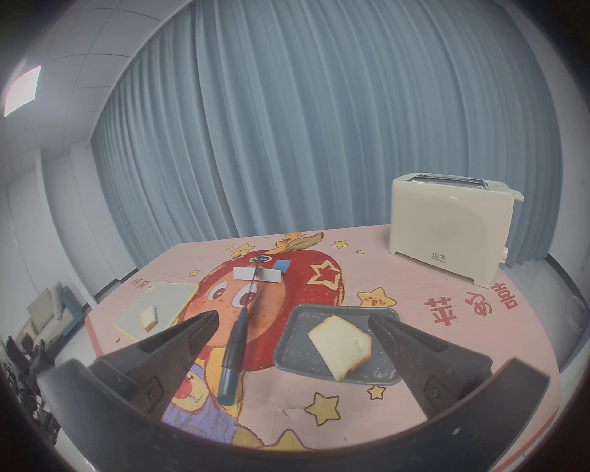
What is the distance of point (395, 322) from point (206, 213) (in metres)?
1.40

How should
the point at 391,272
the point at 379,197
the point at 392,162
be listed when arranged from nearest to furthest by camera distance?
the point at 391,272
the point at 392,162
the point at 379,197

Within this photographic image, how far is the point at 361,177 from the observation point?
840 mm

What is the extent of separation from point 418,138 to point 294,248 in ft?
2.95

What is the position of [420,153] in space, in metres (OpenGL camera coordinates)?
(0.699, 0.459, -0.679)

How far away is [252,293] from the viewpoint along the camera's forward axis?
1.012 ft

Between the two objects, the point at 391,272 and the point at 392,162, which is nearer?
the point at 391,272

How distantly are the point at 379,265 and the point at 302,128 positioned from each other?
0.82 meters

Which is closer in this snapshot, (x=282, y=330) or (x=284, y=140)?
(x=282, y=330)

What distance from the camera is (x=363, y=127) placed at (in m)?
0.71

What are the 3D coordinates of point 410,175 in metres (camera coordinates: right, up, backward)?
(0.251, 0.130, -0.286)

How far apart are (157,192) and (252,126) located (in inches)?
49.88

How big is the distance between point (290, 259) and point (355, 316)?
21.6cm

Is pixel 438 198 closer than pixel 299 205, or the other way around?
pixel 438 198

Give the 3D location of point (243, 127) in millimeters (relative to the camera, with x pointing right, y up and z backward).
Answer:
(-322, 683, -853)

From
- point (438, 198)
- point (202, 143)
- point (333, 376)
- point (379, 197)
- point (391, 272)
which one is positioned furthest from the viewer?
point (202, 143)

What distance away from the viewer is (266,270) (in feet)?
1.07

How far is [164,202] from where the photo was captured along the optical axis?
1.33 meters

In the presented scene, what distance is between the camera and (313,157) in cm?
83.9

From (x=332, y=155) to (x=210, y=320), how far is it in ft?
3.01

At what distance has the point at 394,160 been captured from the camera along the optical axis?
74.8 centimetres

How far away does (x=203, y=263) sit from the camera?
18.62 inches

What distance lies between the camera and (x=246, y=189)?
3.441 ft
